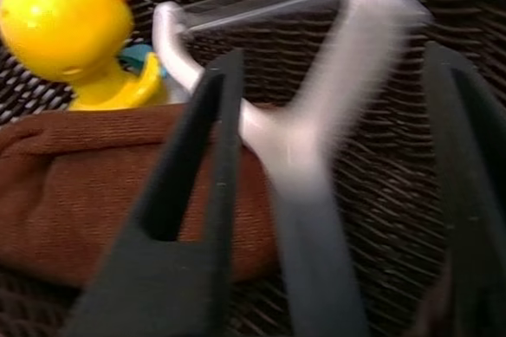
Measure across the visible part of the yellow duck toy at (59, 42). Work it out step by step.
Physical span ≈ 5.8 cm
Edge pixels: (18, 62), (130, 8)
Span in pixels = sqrt((130 - 18)^2 + (62 - 8)^2) = 124 px
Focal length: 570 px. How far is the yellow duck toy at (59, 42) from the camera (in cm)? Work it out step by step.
Distance from the camera = focal length * physical span / span in pixels = 570 * 5.8 / 124 = 26.7 cm
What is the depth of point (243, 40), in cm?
29.8
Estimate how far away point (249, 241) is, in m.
0.192
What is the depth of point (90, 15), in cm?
26.3
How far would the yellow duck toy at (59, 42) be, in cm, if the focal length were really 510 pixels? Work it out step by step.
Distance from the camera = focal length * physical span / span in pixels = 510 * 5.8 / 124 = 23.9 cm
